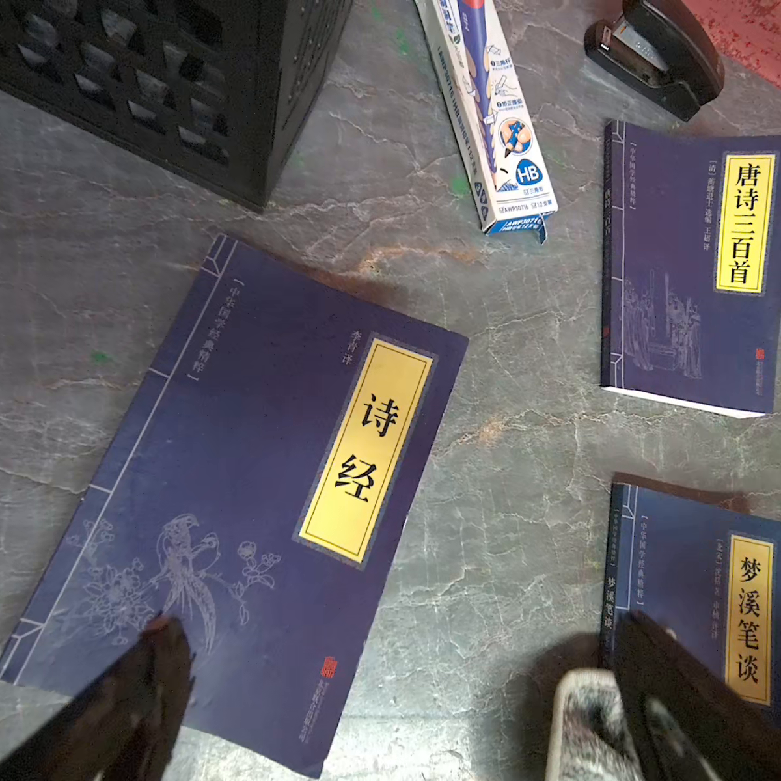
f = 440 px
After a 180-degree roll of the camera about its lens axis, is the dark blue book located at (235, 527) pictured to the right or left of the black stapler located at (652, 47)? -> right
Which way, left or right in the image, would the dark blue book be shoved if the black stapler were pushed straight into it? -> left
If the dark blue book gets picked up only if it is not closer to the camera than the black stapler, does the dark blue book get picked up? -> no
